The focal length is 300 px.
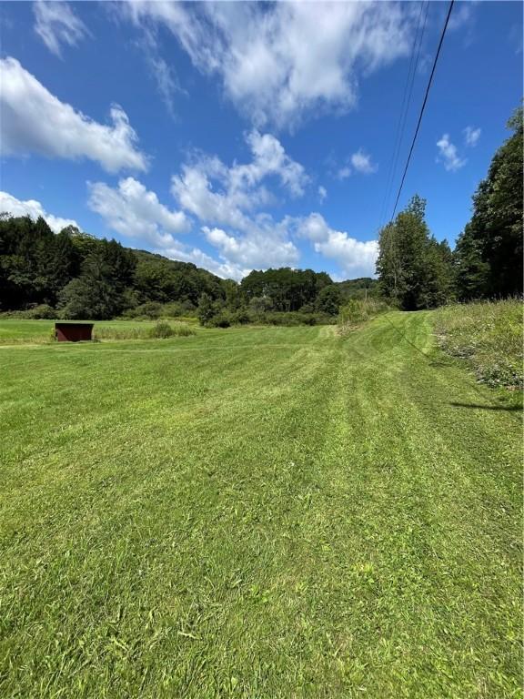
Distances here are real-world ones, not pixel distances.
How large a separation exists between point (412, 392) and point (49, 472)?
5347 mm

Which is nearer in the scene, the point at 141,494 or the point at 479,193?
the point at 141,494

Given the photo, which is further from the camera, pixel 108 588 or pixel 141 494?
pixel 141 494

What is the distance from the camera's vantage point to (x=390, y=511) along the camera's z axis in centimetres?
246

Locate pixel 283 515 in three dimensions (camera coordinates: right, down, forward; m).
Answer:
(0.17, 1.32, 2.41)

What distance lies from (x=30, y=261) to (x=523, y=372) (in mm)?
69070

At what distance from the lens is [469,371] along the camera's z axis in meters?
6.42

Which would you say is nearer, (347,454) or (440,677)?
(440,677)

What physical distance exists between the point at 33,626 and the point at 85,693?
0.49 meters

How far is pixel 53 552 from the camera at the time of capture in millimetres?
2002

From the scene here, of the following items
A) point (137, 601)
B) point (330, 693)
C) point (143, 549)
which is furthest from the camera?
point (143, 549)

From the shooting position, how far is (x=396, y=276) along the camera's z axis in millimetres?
32562

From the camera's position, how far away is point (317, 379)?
638cm

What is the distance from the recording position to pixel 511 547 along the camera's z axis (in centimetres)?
210

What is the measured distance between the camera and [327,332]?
16.2 metres

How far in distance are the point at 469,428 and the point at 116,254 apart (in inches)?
3053

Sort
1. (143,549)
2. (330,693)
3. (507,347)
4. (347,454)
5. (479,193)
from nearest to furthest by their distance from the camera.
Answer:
(330,693), (143,549), (347,454), (507,347), (479,193)

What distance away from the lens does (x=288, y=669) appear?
1417 mm

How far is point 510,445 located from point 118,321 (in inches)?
1984

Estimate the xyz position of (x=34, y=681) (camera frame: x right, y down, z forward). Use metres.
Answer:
(-1.02, 1.48, 1.35)

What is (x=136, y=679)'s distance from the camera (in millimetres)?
1364

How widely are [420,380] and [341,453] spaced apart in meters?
3.63

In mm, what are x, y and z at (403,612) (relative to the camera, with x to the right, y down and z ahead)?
(785, 1461, 1677)
